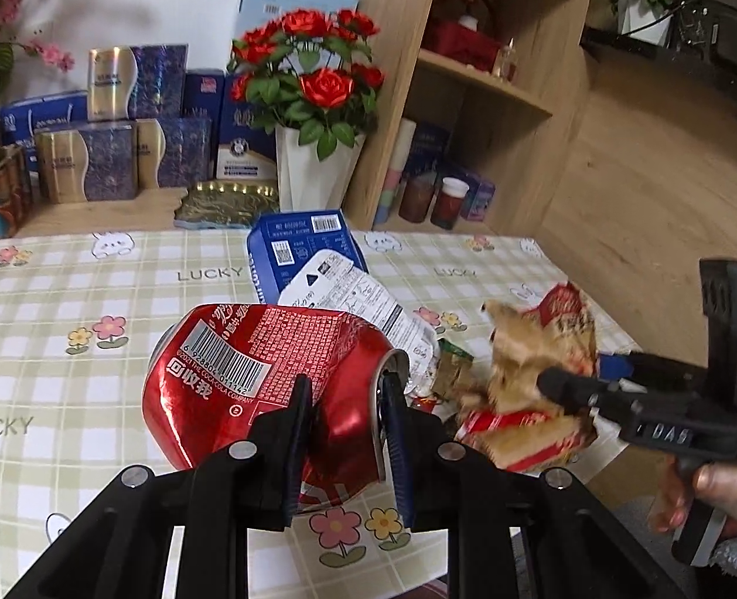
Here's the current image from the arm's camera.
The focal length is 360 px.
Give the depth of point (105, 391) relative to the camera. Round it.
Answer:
11in
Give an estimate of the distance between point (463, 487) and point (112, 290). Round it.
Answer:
18in
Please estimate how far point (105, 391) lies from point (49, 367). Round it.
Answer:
3in
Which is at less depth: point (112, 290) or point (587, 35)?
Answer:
Point (112, 290)
